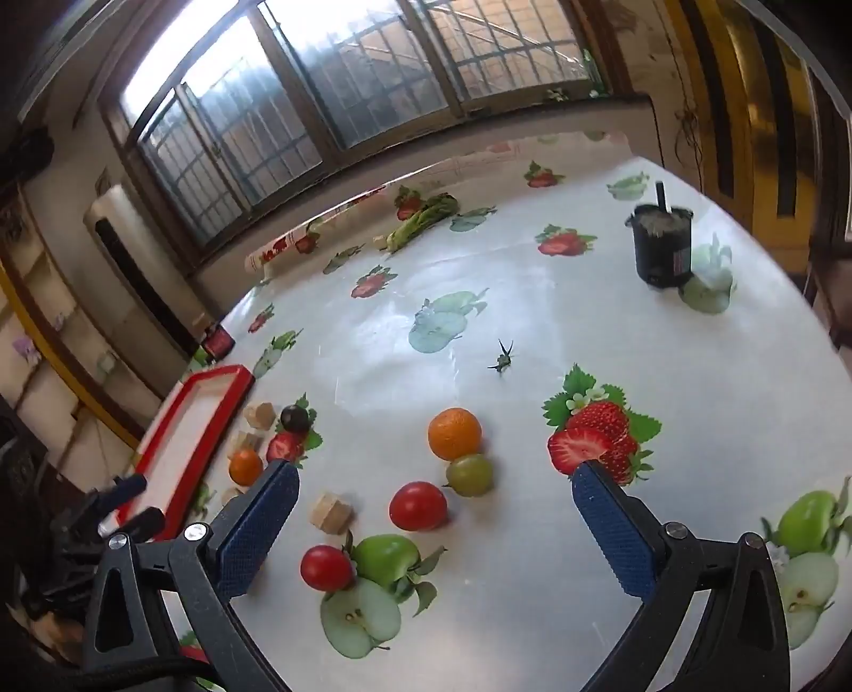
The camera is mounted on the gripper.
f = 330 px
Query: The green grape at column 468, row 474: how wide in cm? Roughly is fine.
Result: Roughly 3 cm.
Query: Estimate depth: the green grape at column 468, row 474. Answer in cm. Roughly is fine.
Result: Somewhere near 18 cm.
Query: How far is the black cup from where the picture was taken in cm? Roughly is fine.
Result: Around 21 cm.
